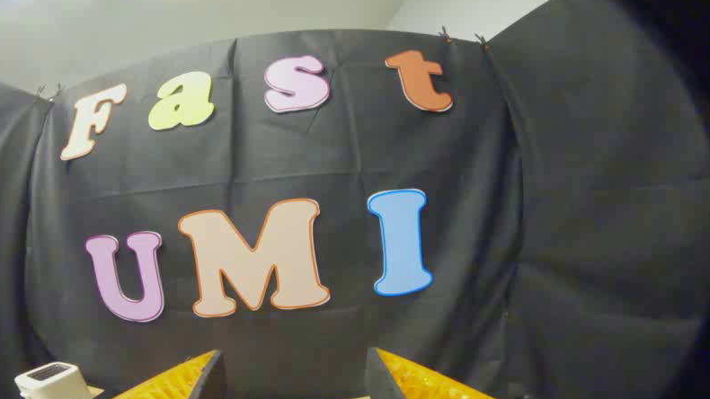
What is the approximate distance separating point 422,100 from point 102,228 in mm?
1057

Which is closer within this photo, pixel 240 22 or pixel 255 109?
pixel 255 109

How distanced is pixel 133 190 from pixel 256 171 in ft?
1.232

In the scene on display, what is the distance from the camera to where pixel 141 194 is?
66.4 centimetres

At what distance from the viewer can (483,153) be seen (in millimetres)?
833

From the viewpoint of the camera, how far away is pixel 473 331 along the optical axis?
28.91 inches

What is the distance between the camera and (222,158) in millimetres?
718

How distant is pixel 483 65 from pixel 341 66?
551mm

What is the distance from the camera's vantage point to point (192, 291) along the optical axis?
2.070ft

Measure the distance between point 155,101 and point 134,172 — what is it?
28.8 cm

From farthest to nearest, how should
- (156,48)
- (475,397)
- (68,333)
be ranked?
(156,48)
(68,333)
(475,397)

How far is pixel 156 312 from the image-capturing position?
0.603 metres

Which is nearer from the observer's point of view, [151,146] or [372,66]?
[151,146]

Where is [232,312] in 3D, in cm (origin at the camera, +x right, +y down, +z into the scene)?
(-30.0, 32.0, 63.5)

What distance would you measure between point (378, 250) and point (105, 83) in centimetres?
119.8

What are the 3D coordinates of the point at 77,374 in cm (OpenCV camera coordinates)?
(-72.9, 52.4, 37.2)

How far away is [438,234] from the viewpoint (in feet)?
2.495

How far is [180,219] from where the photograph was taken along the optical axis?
66.1cm

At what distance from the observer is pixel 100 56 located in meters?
0.777

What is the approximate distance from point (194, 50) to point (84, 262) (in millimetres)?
906

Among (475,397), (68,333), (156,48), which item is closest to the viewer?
(475,397)

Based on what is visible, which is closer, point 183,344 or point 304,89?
point 183,344

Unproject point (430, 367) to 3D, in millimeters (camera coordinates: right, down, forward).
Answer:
(244, 530, 691)
